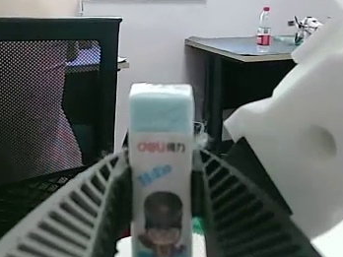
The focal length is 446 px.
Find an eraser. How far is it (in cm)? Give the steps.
Location: (161, 131)
Edge pixels: (133, 195), (191, 195)
Size in pixels = 191 - 133 = 58 px
True size ≈ 1.6 cm
Distance from the camera = focal length · true size / size in pixels = 446 · 1.6 / 58 = 12.3 cm
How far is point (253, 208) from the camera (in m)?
0.11
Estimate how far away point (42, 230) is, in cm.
9.6
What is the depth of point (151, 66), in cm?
255.0
